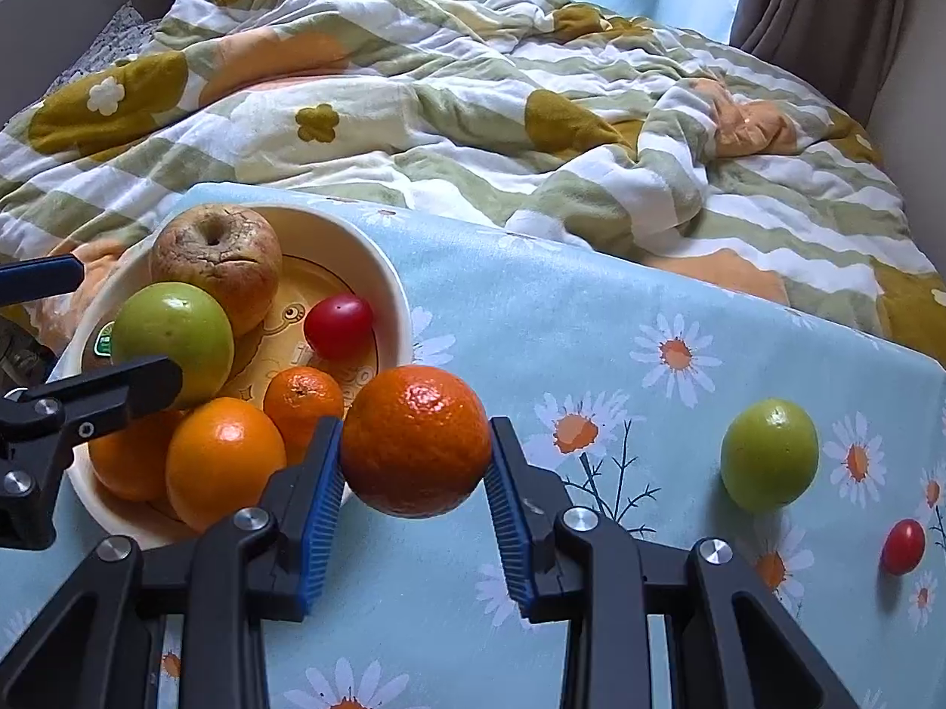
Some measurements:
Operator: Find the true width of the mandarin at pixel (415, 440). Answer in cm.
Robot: Just about 3.4cm.
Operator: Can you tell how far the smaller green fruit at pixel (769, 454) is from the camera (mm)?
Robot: I'd say 145mm.
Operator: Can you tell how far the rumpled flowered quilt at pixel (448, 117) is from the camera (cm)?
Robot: About 61.0cm from the camera.
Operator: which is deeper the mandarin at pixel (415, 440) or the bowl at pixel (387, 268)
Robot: Farther: the bowl
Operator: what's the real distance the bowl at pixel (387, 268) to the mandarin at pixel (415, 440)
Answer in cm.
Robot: My estimate is 13.6cm.
